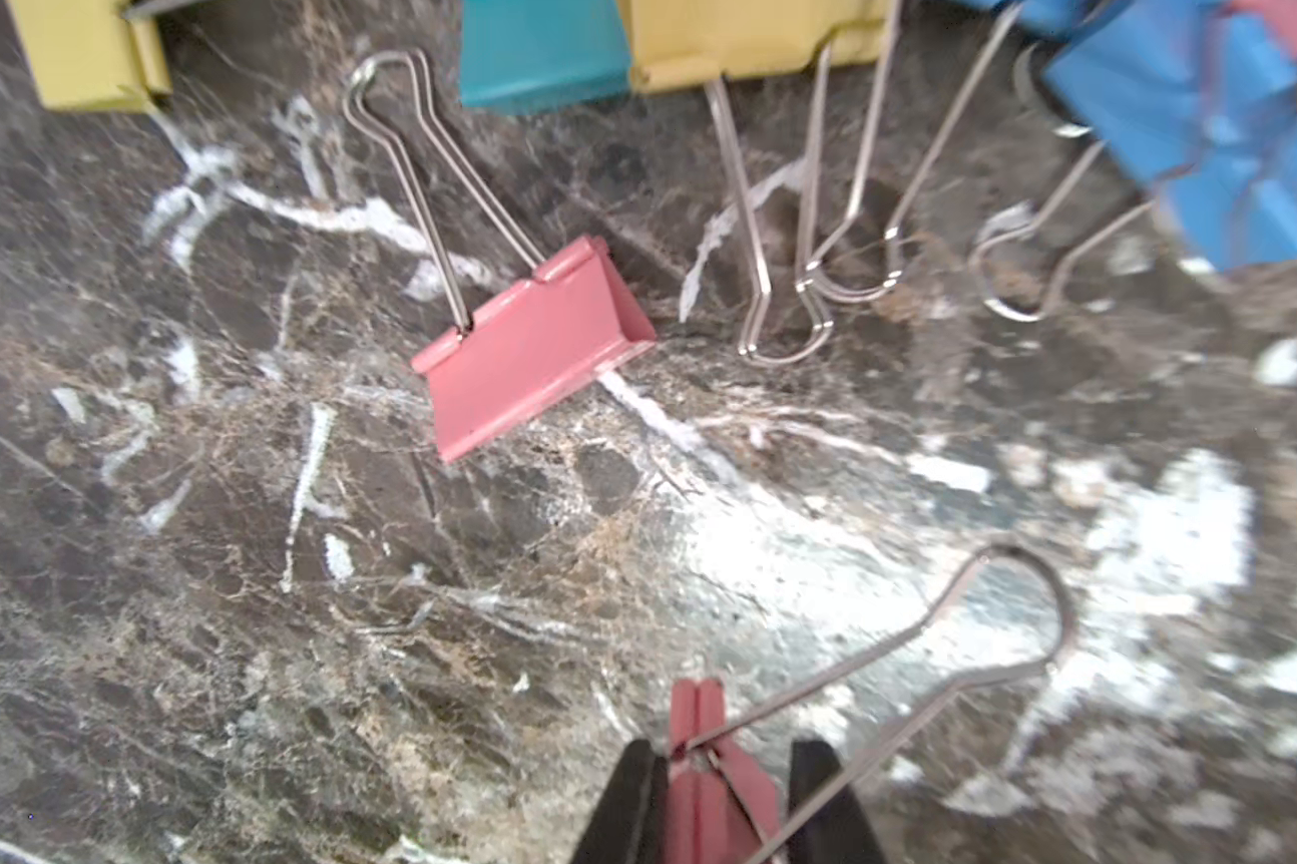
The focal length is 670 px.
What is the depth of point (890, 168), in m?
0.14
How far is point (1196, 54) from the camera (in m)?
0.11
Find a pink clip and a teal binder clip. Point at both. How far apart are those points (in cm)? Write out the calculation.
Pink clip: pixel (566, 327), depth ~ 14.1 cm
Teal binder clip: pixel (546, 51), depth ~ 12.5 cm
Offset in the image plane ~ 4.6 cm
Depth offset = 14.1 - 12.5 = 1.6 cm
Distance = sqrt(offset in the image plane**2 + depth offset**2) = sqrt(4.6**2 + 1.6**2) = 4.9 cm
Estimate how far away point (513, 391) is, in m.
0.14
